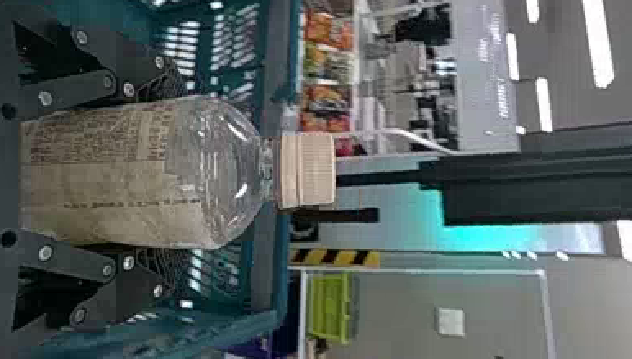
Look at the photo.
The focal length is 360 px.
### Find the depth of the surface at (578, 120).
~411 cm

### What's the camera's distance to the surface at (207, 46)?
~50 cm

### Pick the farther one: the surface at (362, 245) or the surface at (282, 231).
the surface at (362, 245)

### Measure the straight-line distance from the surface at (207, 46) to the surface at (282, 231).
~29 cm

### how far is the surface at (582, 46) from the surface at (198, 305) in real life
~492 cm

### Can you tell how far the surface at (582, 46) is from the camera?
~388 cm

### i need the depth for the surface at (352, 225)
~218 cm

### Give the depth of the surface at (198, 305) relative to the camera.
~42 cm

